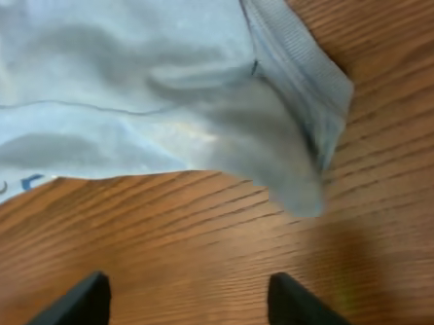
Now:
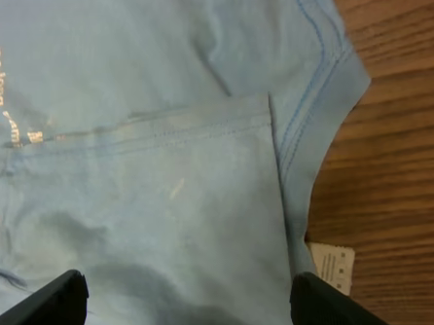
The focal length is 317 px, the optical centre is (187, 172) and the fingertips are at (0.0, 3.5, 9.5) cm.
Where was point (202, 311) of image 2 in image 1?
[147, 46]
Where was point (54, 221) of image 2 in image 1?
out of view
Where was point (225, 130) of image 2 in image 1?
out of view
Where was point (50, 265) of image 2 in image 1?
out of view
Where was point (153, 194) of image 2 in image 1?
out of view
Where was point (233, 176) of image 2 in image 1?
out of view
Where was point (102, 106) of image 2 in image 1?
out of view
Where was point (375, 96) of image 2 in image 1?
out of view
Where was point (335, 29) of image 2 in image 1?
out of view
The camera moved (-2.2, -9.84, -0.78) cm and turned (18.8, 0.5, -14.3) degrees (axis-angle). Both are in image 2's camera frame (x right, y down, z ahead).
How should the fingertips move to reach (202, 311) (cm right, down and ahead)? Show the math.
In image 1: (147, 46)
Lens distortion: small
With the camera's turn undone = (147, 46) rotated by (-18.8, -0.5, 14.3) degrees = (165, 149)
Disparity in y = 149 - 311 = -162 px
Pixels from centre = 149 - 172 = -23 px
Depth = (focal length * move down - pixels from centre * move ahead) / disparity = (317 * (-9.84) - (-23) * (-0.78)) / (-162) = (-3119.28 - 17.94) / (-162) = -3137.22 / (-162) = 19.4 cm
Right of the camera = (x - centre x) * depth / focal length = (202 - 187) * 19.4 / 317 = 0.9 cm
Down from the camera = (y - centre y) * depth / focal length = (311 - 172) * 19.4 / 317 = 8.5 cm
Offset = (right, down, depth) - fingertips = (0.9, 8.5, 19.4) - (0.0, 3.5, 9.5) = (0.9, 5.0, 9.9) cm
Between the fingers? no
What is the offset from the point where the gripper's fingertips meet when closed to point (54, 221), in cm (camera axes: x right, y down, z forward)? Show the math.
In image 1: out of view, so can't triangulate
Depth ≈ 22.2 cm
Right of the camera = (x - centre x) * depth / focal length = (54 - 187) * 22.2 / 317 = -9.3 cm
Down from the camera = (y - centre y) * depth / focal length = (221 - 172) * 22.2 / 317 = 3.4 cm
Offset = (right, down, depth) - fingertips = (-9.3, 3.4, 22.2) - (0.0, 3.5, 9.5) = (-9.3, -0.1, 12.7) cm
Between the fingers? no
